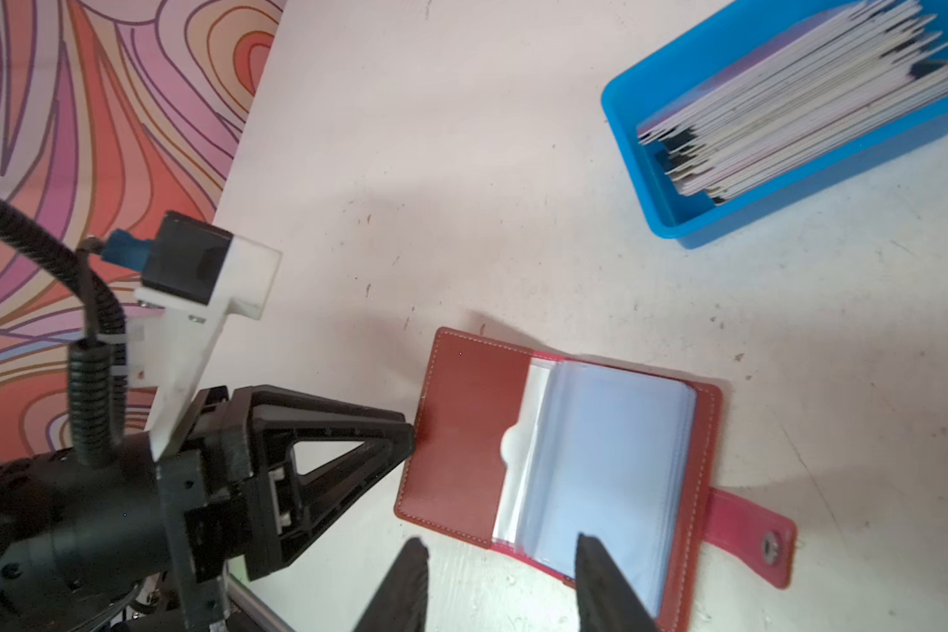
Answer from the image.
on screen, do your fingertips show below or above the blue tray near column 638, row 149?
below
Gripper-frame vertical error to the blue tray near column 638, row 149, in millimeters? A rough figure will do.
up: 59
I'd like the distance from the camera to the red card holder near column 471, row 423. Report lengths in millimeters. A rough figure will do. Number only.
241
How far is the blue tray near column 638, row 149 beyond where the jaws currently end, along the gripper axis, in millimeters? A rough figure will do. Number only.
165
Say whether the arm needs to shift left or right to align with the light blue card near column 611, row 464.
right
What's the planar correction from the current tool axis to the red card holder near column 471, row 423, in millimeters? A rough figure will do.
left: 11 / down: 72
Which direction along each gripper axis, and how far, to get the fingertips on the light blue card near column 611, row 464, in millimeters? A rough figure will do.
right: 58 / down: 68 / forward: 94
